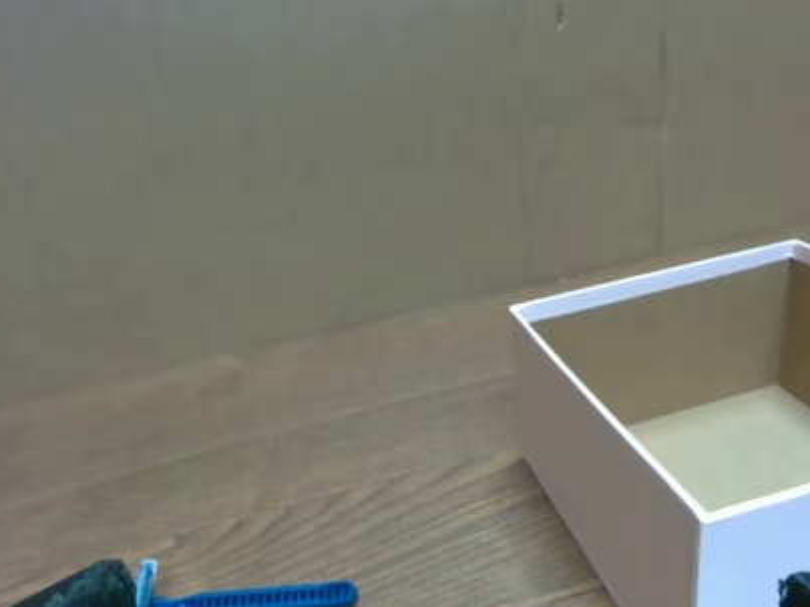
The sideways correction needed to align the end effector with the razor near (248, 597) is 10.7 cm left.
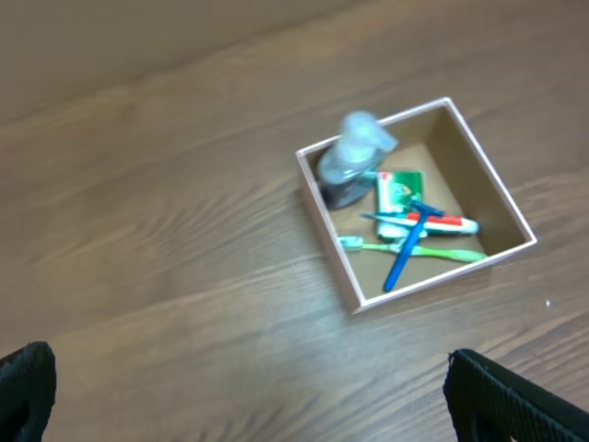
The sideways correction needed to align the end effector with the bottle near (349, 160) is 9.9 cm right.
